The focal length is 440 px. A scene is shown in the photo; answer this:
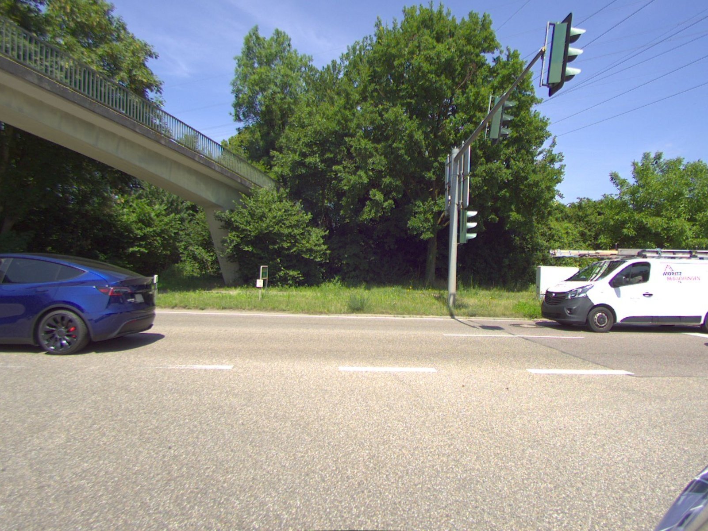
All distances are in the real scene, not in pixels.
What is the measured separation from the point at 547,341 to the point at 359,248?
50.5 ft

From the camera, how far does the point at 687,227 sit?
22975 mm

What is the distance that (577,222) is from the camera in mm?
28589

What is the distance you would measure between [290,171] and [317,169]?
4.37ft

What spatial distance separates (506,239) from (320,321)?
19.3 meters

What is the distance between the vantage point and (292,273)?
21655 millimetres

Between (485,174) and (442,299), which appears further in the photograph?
(485,174)

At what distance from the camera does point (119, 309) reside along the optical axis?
7212 mm

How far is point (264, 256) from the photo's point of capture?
72.3 ft

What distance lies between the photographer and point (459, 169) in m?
16.3

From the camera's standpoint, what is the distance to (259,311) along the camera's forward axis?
14.0 m

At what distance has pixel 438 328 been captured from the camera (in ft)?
36.4

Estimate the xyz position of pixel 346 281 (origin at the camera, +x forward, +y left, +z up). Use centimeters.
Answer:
(2366, 40, -81)

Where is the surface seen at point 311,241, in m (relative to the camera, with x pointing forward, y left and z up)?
(22.09, 2.16, 1.14)

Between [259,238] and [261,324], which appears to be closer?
[261,324]

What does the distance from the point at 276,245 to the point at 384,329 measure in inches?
474

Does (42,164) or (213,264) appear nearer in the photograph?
(42,164)

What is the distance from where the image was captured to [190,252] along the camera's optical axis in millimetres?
29349

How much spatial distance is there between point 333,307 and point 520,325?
5.76 metres

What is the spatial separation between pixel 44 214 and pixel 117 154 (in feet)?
51.6

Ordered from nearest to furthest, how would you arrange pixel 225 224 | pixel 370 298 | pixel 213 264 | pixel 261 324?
pixel 261 324
pixel 370 298
pixel 225 224
pixel 213 264

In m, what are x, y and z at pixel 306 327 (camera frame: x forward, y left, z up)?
(10.52, 1.13, -1.43)

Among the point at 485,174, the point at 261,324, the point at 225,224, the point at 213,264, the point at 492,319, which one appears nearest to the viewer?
the point at 261,324
